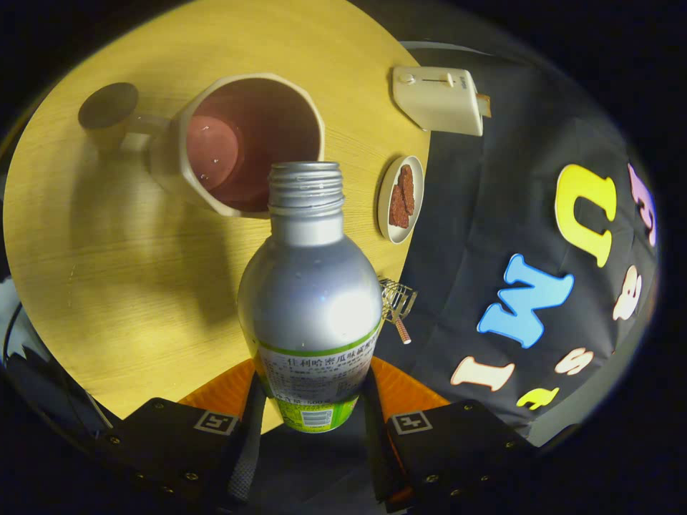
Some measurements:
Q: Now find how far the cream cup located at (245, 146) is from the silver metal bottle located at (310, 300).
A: 7 inches
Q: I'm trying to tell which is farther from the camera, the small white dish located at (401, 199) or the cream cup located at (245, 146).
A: The small white dish
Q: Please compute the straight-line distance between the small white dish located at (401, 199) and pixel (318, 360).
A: 17 inches
